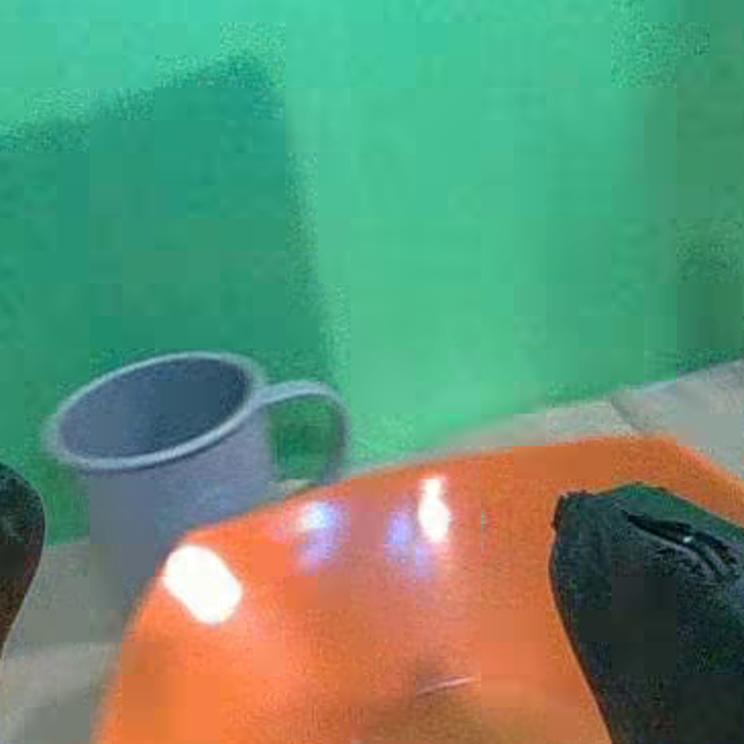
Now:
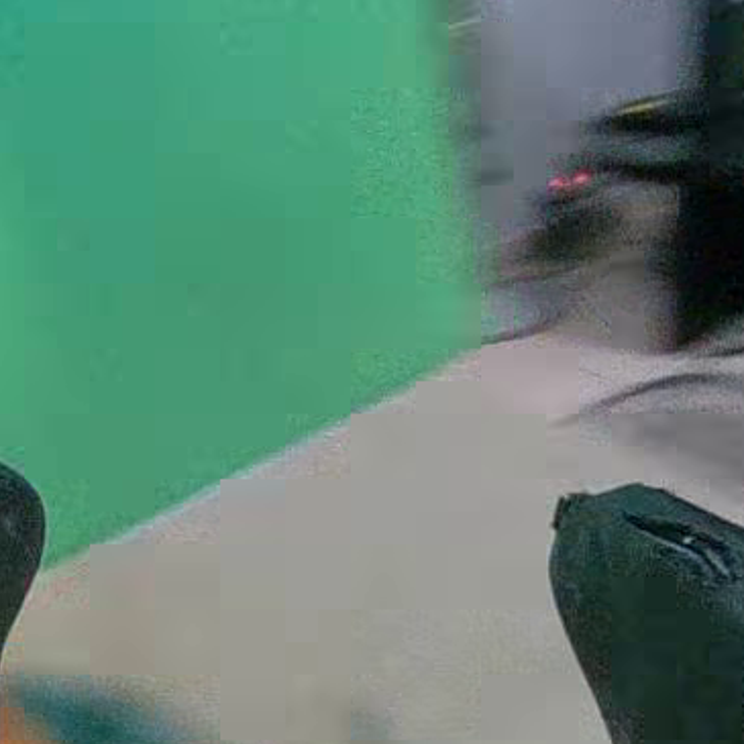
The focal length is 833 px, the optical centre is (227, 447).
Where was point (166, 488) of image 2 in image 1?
[661, 360]
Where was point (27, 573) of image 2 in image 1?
on the gripper
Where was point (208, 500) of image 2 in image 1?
[699, 381]
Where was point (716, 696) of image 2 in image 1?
on the gripper
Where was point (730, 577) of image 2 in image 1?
on the gripper
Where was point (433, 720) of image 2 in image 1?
out of view
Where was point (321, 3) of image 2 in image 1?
out of view
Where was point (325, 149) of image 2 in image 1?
out of view
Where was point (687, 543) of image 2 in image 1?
on the gripper
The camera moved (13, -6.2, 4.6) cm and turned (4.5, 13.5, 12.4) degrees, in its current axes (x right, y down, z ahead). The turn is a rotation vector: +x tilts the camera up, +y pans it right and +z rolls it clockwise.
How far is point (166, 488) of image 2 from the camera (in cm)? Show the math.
Match in image 1: (661, 360)
Lens distortion: small
Corrected for the turn = (661, 360) rotated by (-4.5, -13.5, -12.4) degrees = (415, 367)
Parallax in x = 415 - 166 = 249 px
Pixels from centre = 415 - 227 = 188 px
Depth = (focal length × move right - pixels from centre × move ahead) / parallax = (833 × 13 - 188 × 4.6) / 249 = (10829 - 864.8) / 249 = 9964.2 / 249 = 40.0 cm
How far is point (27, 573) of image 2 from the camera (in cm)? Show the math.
Match in image 1: it moves with the camera, so can't triangulate
Depth ≈ 9.5 cm
